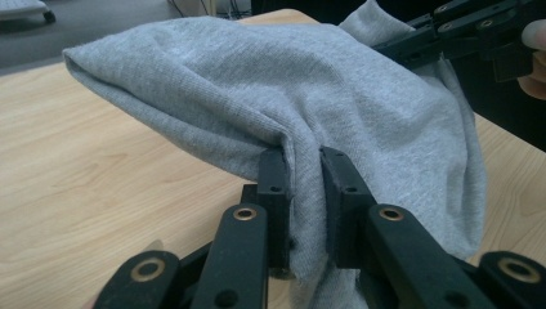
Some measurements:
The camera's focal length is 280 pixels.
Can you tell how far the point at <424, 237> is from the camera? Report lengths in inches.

2.4 inches

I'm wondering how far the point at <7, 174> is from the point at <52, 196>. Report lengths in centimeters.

4.9 centimeters

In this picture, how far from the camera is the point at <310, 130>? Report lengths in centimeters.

11.2 centimeters

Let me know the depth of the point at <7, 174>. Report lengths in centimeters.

23.7 centimeters

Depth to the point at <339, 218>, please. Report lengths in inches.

3.1 inches

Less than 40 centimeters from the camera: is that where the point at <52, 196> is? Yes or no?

Yes

